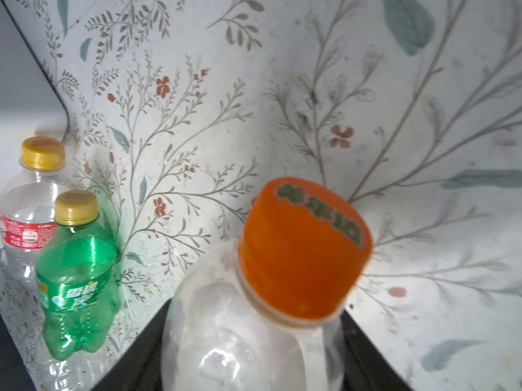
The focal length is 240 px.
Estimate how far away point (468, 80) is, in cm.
9.1
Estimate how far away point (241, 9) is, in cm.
13.0
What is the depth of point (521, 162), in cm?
8.9
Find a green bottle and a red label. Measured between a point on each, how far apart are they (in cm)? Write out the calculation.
Green bottle: pixel (78, 292), depth ≈ 20.3 cm
Red label: pixel (24, 236), depth ≈ 21.5 cm
Offset in the image plane ≈ 7.2 cm
Depth offset = 21.5 − 20.3 = 1.2 cm
Total distance = √(offset in the image plane² + depth offset²) = √(7.2² + 1.2²) = 7.3 cm
